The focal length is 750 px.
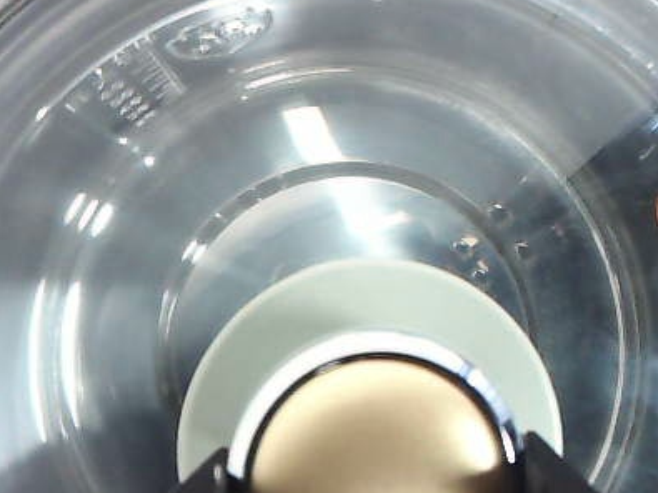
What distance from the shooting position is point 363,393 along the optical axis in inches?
4.45

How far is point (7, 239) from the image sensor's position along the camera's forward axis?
0.692 ft

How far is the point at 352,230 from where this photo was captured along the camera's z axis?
274 mm

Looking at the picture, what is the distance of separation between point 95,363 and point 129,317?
19 millimetres

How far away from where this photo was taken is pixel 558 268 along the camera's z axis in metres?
0.271

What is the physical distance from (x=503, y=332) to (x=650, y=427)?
0.446 feet

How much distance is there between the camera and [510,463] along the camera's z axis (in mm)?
111

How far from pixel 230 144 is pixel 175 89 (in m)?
0.036

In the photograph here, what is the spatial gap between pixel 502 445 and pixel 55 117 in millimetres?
143

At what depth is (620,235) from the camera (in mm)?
253

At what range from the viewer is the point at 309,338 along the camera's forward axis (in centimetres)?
13.2

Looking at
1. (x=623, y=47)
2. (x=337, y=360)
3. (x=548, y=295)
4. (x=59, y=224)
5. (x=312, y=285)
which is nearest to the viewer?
(x=337, y=360)

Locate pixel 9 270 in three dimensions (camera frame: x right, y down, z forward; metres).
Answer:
(-0.087, 0.007, 0.216)

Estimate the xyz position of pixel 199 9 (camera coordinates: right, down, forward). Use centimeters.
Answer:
(-3.2, -5.9, 19.5)

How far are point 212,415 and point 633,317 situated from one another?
17.5 cm

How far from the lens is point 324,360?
4.54 inches

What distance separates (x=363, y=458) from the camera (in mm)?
112

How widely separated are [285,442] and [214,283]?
167 millimetres

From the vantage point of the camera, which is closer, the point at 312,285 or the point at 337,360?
the point at 337,360

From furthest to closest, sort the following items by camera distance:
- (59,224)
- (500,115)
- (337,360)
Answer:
(500,115)
(59,224)
(337,360)

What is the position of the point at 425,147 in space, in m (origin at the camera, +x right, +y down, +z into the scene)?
(0.034, -0.035, 0.269)

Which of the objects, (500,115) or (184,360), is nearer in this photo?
(500,115)

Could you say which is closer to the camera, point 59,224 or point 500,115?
point 59,224
